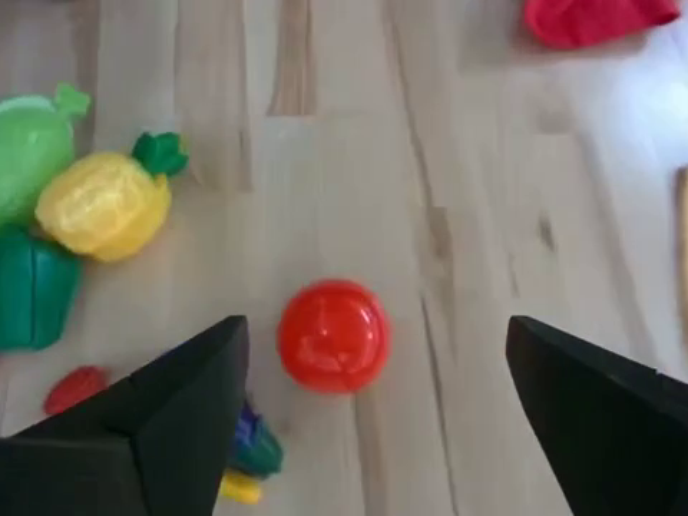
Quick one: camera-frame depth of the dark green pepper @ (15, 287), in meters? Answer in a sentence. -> The camera sees the dark green pepper @ (15, 287) at a depth of 0.196 m.
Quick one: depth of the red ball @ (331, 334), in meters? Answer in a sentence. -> The camera sees the red ball @ (331, 334) at a depth of 0.208 m.
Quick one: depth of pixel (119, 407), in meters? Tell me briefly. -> The camera sees pixel (119, 407) at a depth of 0.064 m.
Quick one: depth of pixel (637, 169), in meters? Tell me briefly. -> The camera sees pixel (637, 169) at a depth of 0.301 m.
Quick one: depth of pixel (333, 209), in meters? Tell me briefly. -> The camera sees pixel (333, 209) at a depth of 0.267 m.
